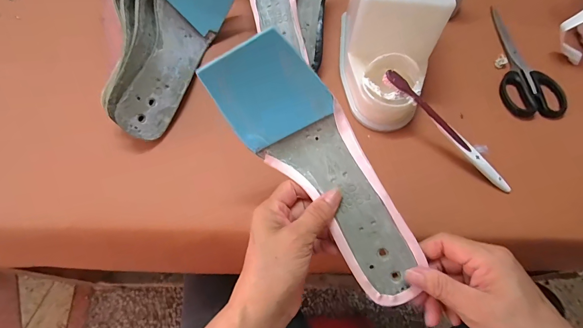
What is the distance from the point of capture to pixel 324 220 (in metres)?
0.25

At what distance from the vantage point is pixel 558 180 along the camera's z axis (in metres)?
0.47

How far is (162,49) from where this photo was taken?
36.7 centimetres

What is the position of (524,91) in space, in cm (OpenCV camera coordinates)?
(30.4, -9.4, 41.0)

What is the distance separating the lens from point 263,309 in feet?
0.73

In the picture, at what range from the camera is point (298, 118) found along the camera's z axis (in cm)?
28.4

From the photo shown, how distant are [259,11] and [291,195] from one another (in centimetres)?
26.1

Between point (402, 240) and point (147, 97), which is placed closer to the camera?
point (402, 240)

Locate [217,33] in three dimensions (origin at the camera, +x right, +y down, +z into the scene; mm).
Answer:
(-103, -179, 433)

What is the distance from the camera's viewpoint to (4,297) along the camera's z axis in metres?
1.01

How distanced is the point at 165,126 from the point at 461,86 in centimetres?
48.6

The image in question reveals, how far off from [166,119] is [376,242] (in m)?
0.27

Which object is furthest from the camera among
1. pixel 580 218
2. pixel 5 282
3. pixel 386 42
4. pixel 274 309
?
pixel 5 282

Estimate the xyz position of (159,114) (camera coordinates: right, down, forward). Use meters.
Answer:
(-0.153, -0.057, 0.362)

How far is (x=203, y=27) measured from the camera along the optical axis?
1.381 ft

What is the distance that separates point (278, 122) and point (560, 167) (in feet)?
1.45

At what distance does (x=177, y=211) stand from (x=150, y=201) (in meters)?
0.03

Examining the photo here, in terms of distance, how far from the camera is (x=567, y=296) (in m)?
1.05

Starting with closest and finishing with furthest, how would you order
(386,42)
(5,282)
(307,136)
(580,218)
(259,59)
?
1. (259,59)
2. (307,136)
3. (386,42)
4. (580,218)
5. (5,282)

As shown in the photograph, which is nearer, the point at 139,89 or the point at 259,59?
the point at 259,59

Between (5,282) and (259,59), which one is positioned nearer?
(259,59)

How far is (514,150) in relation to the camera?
513mm
